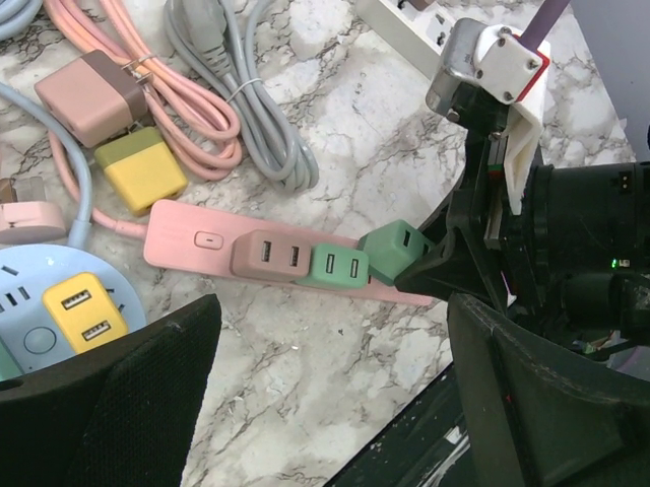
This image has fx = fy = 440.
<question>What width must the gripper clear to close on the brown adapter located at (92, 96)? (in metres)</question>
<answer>0.05 m.</answer>
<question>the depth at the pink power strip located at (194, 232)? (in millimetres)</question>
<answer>288 mm.</answer>
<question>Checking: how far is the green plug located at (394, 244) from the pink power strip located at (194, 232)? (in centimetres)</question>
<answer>13 cm.</answer>
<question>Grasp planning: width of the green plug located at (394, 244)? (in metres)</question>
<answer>0.04 m.</answer>
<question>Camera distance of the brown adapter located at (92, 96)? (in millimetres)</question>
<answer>256 mm.</answer>
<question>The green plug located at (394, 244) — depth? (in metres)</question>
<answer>0.29 m.</answer>
